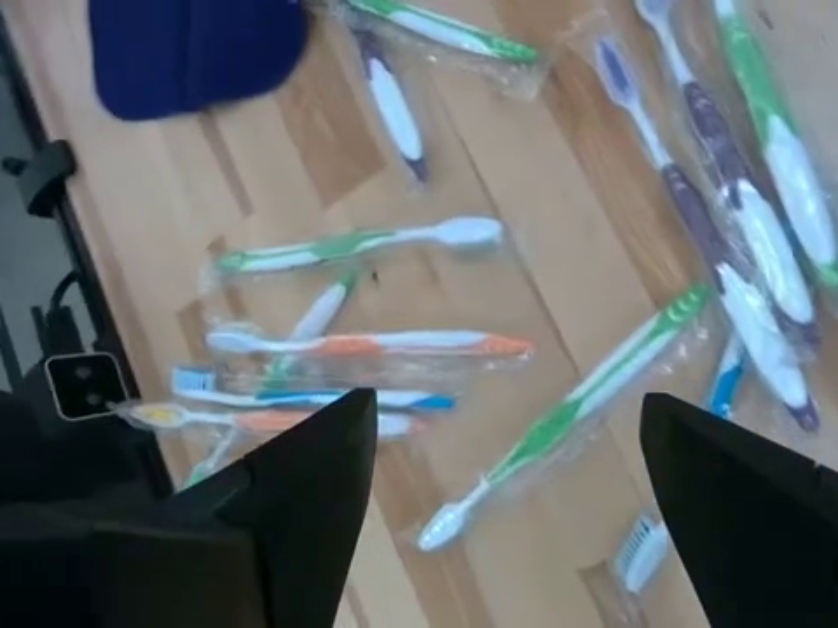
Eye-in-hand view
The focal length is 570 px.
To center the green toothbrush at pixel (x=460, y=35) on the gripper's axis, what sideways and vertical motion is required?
0.4 inches to the left, 3.5 inches up

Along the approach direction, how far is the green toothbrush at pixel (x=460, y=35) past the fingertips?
about 8.6 inches

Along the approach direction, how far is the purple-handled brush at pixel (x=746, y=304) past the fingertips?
about 4.4 inches

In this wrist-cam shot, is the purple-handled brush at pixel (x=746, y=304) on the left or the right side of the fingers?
right

